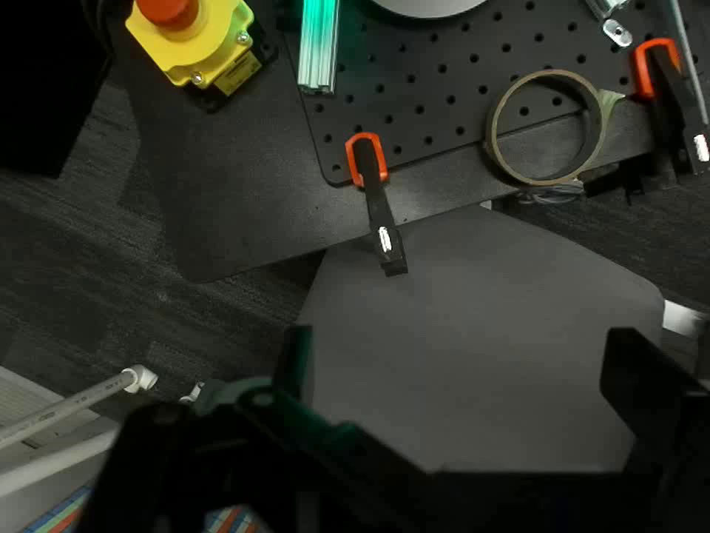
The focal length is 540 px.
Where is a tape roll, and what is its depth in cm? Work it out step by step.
Position in the image: (600, 101)
Edge pixels: (521, 181), (571, 72)
Size in the image = sqrt((571 - 521)**2 + (181 - 72)**2) = 120 px
True size ~ 9.3 cm
Depth = focal length * true size / size in the image = 540 * 9.3 / 120 = 41.9 cm
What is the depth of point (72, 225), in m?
1.362
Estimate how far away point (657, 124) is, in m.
0.440
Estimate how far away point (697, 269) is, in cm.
121.0
